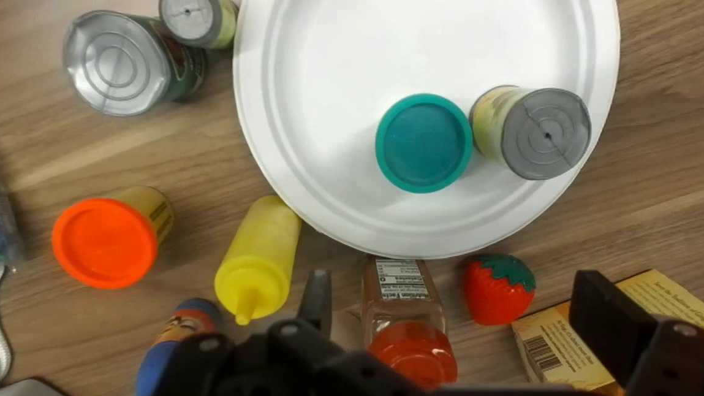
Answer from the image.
What would you say the width of the teal-lidded tub @ (425, 142) is?
50 mm
Give me the range from the camera to the metal-topped can @ (546, 133).
220 mm
Which is closer to the camera if you compare the orange-lidded tub @ (104, 242) and the rounded strawberry toy @ (499, 293)?
the orange-lidded tub
